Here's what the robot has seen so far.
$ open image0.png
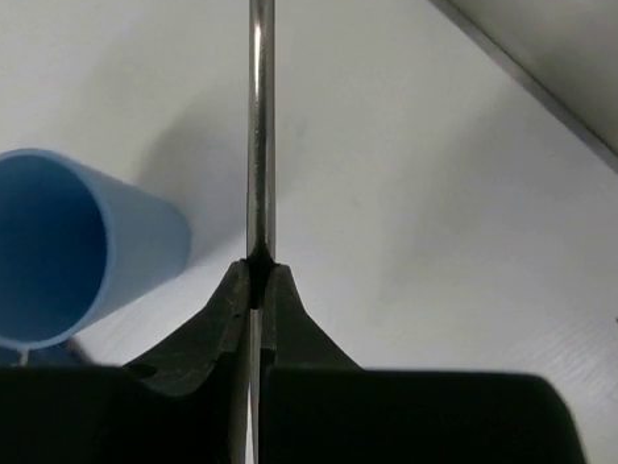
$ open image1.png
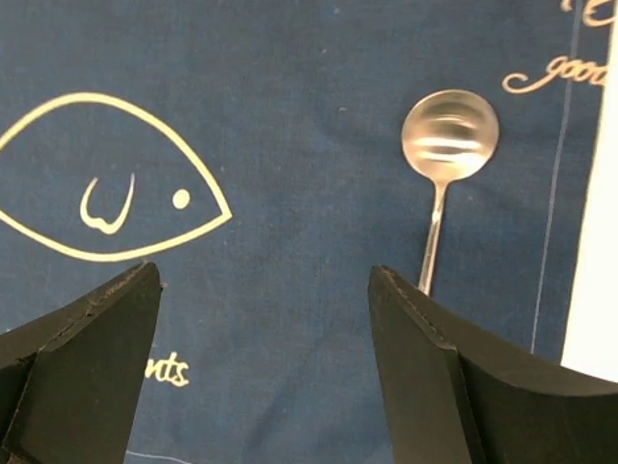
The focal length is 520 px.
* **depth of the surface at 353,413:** 32.0 centimeters.
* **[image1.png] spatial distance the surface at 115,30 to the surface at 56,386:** 28.1 centimeters.
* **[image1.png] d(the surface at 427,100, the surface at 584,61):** 8.3 centimeters.
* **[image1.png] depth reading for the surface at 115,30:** 30.7 centimeters.
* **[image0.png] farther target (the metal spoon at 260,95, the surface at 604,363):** The surface at 604,363.
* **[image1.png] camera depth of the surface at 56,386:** 8.2 centimeters.
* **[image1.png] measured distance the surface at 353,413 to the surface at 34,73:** 29.5 centimeters.
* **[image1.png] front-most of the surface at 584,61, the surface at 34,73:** The surface at 584,61.
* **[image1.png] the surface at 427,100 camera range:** 26.9 centimeters.
